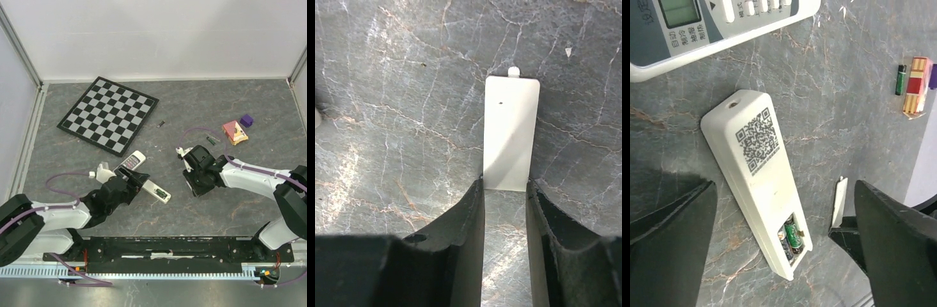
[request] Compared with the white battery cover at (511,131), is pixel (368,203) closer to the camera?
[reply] no
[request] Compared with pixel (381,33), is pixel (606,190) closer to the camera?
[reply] no
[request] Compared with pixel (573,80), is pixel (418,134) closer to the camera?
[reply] no
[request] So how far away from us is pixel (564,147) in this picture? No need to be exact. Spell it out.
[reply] one hundred thirty-four millimetres
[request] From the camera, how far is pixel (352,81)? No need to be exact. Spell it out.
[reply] one hundred thirty-five millimetres
